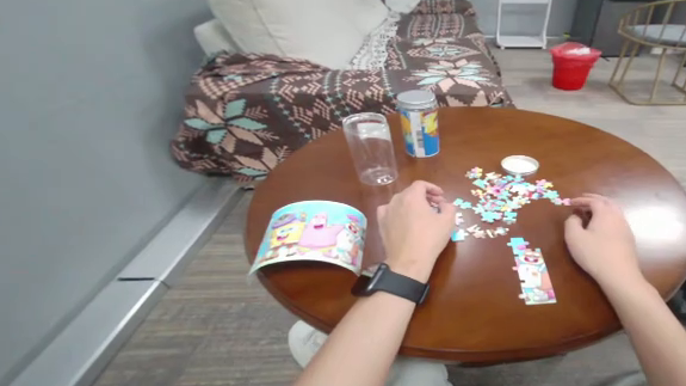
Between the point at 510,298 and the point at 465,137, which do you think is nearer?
the point at 510,298

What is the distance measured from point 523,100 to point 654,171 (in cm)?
177.6

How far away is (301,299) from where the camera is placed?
395mm

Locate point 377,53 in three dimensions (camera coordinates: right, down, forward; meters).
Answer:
(0.147, -0.838, 1.699)

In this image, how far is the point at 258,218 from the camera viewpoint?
53.4 centimetres

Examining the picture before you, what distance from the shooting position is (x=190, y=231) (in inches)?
53.75

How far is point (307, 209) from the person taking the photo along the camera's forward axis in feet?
1.48

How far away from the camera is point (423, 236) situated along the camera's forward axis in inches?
14.42

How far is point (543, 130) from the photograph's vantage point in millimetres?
570

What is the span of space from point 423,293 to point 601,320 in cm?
16.6

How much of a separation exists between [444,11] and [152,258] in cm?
243.5

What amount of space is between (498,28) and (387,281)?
3.42 m

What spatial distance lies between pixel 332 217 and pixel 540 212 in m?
0.24

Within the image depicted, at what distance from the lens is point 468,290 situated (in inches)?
14.09

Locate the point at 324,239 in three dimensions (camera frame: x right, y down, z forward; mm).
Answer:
(-15, 61, 406)

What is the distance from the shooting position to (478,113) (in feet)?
2.04

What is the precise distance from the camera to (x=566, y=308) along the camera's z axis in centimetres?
30.7

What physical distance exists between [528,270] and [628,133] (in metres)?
1.72

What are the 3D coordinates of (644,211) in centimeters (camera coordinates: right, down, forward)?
(36.5, 3.5, 37.5)
